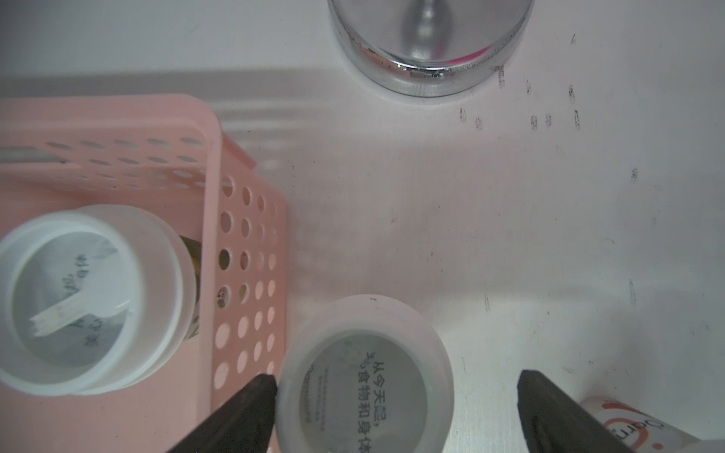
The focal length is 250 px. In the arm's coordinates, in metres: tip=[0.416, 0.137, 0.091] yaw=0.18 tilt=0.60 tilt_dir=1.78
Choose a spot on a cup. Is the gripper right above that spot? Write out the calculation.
Cup: at (365, 376)
Spot straight below the gripper: (391, 380)
Gap right in the image ≈ -0.010 m
Gap up in the image ≈ 0.001 m
Image right, in the arm's axes = (cos(yaw), sin(yaw)) = (cos(0.18), sin(0.18)) = (0.984, 0.179)
Image up, in the arm's axes = (-sin(yaw), cos(yaw)) = (-0.179, 0.984)
Move = gap right × image right + gap up × image up = -0.010 × (0.984, 0.179) + 0.001 × (-0.179, 0.984) = (-0.010, -0.001) m
Goal = tip + move = (0.416, 0.137) + (-0.010, -0.001) = (0.406, 0.136) m
Distance to move = √((-0.010)² + (-0.001)²) = 0.010 m
Lined up (within 0.02 m)? 0.010 < 0.02, so yes
